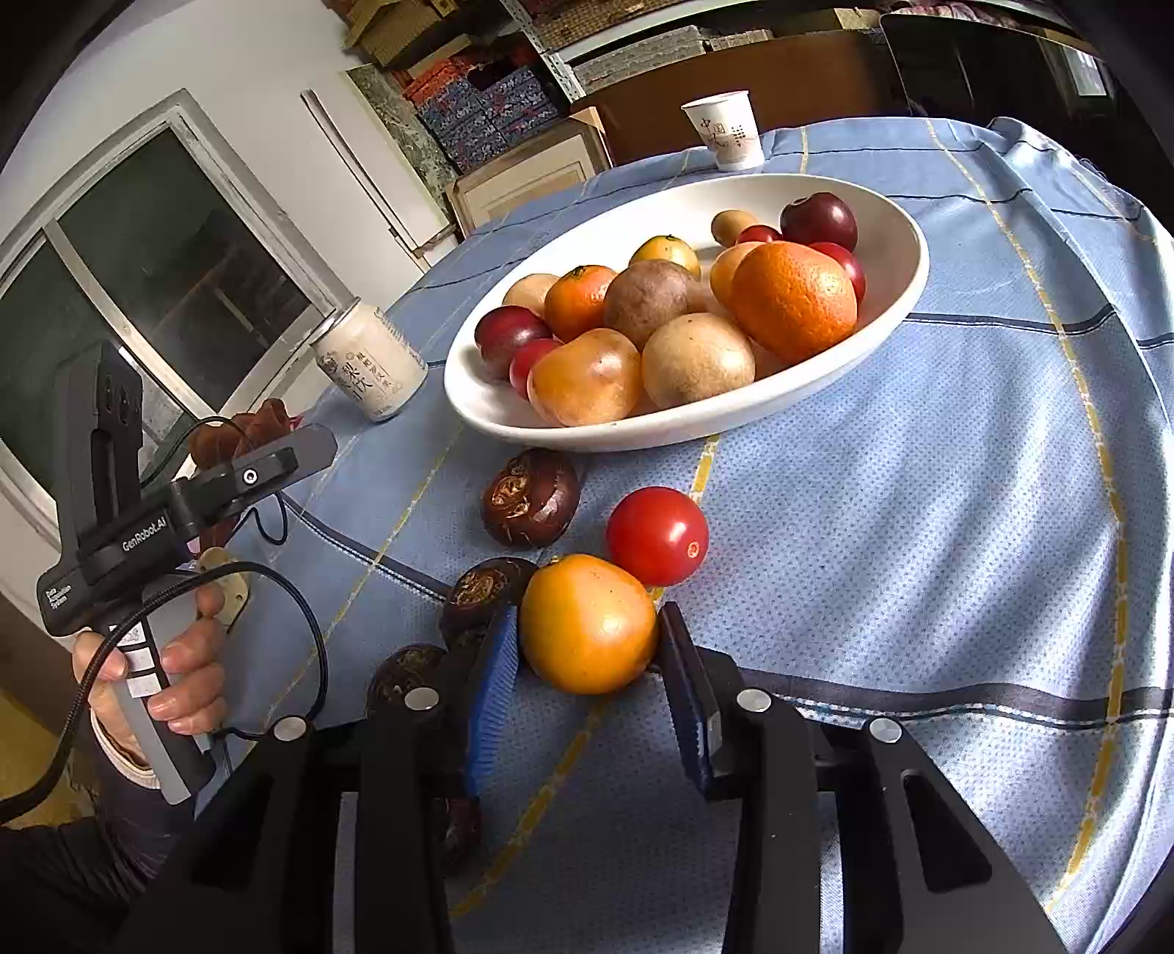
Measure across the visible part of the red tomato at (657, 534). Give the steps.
Real size ≈ 3.0 cm
Opposite edges: (618, 505), (699, 565)
Apparent size = √((699 − 618)² + (565 − 505)²) = 101 px
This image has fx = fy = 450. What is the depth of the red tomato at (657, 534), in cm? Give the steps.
Distance from the camera = focal length × real size / apparent size = 450 × 3.0 / 101 = 13.4 cm
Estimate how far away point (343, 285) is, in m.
1.196
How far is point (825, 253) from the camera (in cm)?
14.5
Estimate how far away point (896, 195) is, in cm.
21.5
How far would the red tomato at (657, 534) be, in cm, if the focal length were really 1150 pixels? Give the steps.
Distance from the camera = focal length × real size / apparent size = 1150 × 3.0 / 101 = 34.2 cm
